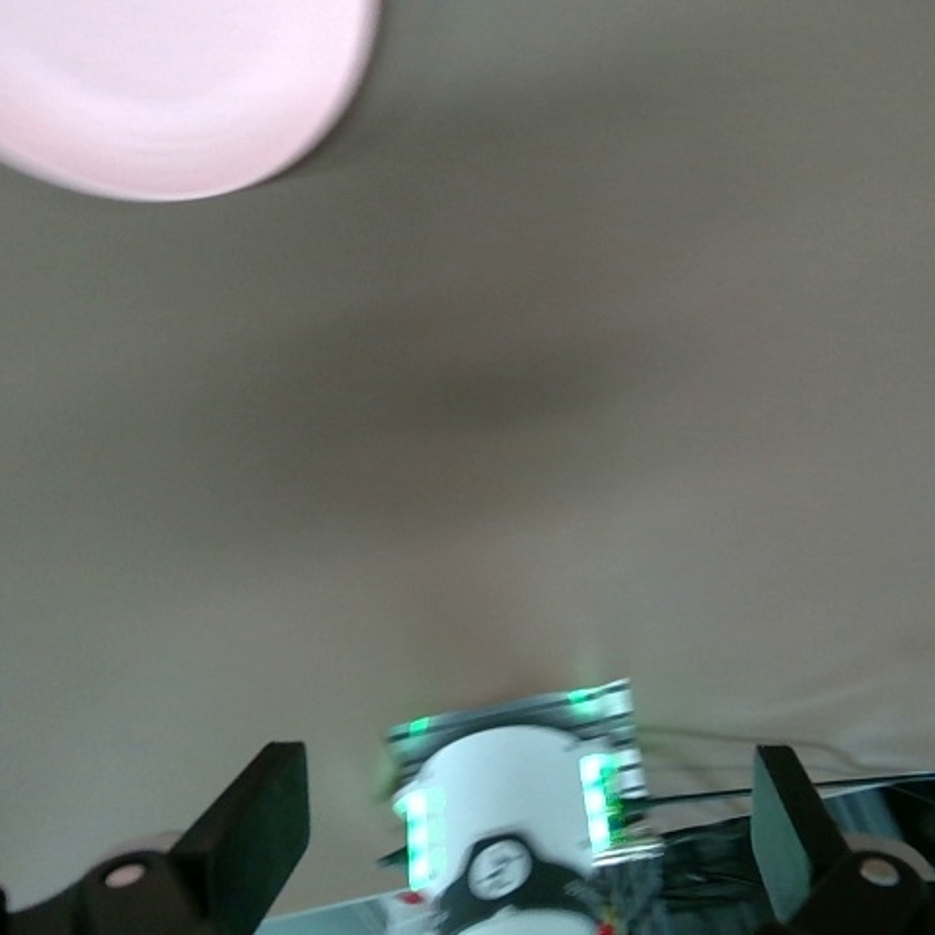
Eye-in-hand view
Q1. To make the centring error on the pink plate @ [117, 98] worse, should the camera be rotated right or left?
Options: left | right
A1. right

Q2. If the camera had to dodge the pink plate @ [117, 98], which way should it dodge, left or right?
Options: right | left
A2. right

